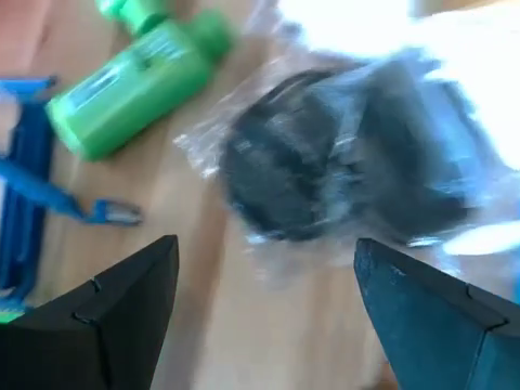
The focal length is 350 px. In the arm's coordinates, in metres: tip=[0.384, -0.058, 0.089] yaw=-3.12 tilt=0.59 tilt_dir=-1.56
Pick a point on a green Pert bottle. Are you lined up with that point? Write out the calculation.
Green Pert bottle: pixel (159, 72)
Going straight down, the gripper lands at: (254, 270)
Gap right in the image ≈ -0.047 m
Gap up in the image ≈ 0.093 m
Image right, in the arm's axes = (cos(yaw), sin(yaw)) = (cos(-3.12), sin(-3.12)) = (-1.000, -0.022)
Image up, in the arm's axes = (-sin(yaw), cos(yaw)) = (0.022, -1.000)
Move = gap right · image right + gap up · image up = -0.047 · (-1.000, -0.022) + 0.093 · (0.022, -1.000) = (0.049, -0.092) m
Target = tip + move = (0.384, -0.058) + (0.049, -0.092) = (0.433, -0.150) m
Length of the move = √(0.049² + (-0.092)²) = 0.104 m
Lined up (within 0.02 m)? 0.104 ≥ 0.02, so no
